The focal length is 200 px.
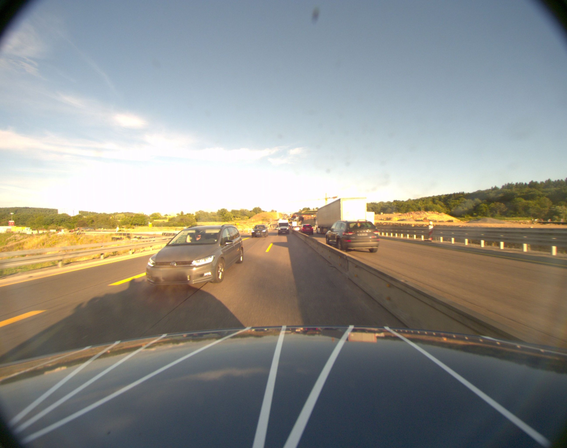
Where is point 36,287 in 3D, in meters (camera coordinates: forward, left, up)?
(6.33, 7.89, -1.94)

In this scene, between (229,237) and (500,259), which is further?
(500,259)

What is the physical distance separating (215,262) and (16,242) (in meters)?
110

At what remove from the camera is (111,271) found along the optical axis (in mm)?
8371

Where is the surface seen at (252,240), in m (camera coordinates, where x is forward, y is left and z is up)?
(21.60, 3.45, -1.60)

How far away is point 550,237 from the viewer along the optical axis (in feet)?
26.6

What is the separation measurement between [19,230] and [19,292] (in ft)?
395

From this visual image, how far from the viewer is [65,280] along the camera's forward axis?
6.99 m

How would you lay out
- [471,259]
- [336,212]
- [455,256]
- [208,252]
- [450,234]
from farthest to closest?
[336,212] > [450,234] > [455,256] > [471,259] > [208,252]

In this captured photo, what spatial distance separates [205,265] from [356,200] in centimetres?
1594

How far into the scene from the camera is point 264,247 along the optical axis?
14725 mm

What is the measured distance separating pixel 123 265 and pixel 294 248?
9.19m

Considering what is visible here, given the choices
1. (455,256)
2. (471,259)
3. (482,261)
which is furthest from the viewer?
(455,256)

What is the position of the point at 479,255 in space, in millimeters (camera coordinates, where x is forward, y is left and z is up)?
(8950, -8754, -1309)

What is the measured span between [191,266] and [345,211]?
49.9 ft

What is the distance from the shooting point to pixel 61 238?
2500 inches

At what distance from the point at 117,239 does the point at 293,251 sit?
176 feet

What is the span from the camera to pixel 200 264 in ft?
16.0

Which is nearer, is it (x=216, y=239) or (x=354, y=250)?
(x=216, y=239)

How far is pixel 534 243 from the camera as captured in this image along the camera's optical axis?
872 cm

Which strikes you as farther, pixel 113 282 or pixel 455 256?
pixel 455 256

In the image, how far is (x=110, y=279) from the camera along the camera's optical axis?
684cm

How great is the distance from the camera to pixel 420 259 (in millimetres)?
8544
